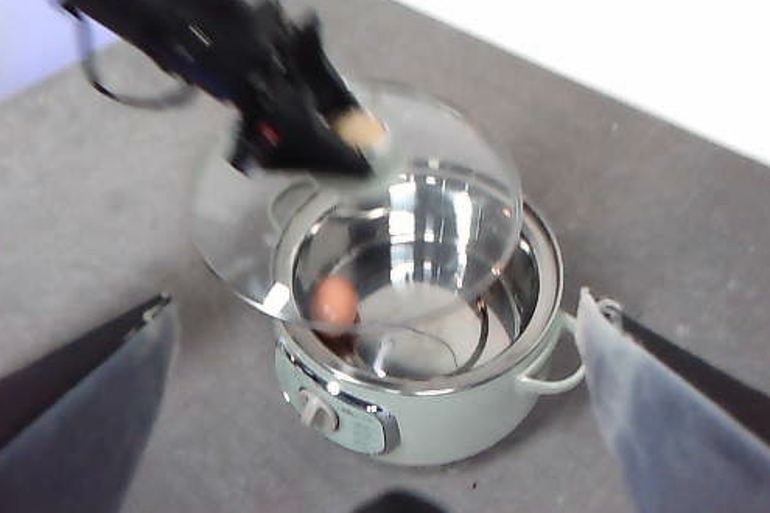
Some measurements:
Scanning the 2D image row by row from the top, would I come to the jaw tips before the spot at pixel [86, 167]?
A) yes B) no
B) no
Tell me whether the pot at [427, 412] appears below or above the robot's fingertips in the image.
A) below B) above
A) below
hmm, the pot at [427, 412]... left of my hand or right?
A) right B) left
A) right
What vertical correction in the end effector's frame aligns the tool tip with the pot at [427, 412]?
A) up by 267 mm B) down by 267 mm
B) down by 267 mm
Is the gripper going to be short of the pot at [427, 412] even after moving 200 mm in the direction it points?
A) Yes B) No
A) Yes
